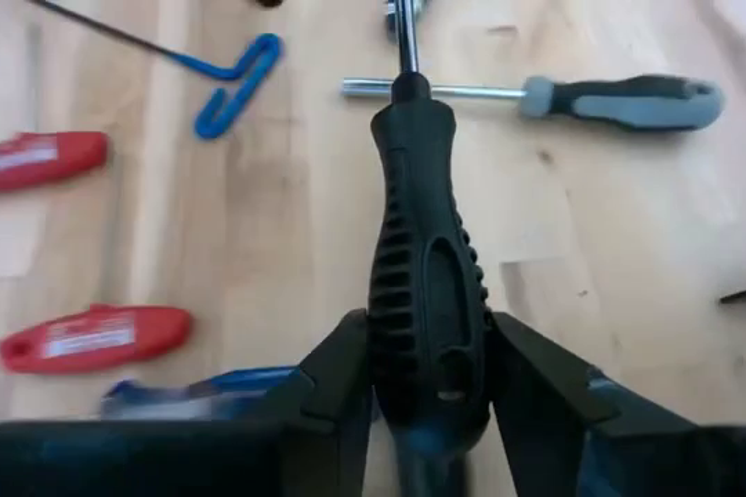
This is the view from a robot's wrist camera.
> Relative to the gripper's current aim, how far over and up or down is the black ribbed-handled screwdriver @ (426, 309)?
left 0.3 centimeters, up 1.4 centimeters
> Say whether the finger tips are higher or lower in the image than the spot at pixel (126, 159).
lower
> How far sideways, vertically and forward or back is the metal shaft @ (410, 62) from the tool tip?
left 0.5 centimeters, up 6.1 centimeters, forward 3.4 centimeters
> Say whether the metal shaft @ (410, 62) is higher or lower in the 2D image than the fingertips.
higher
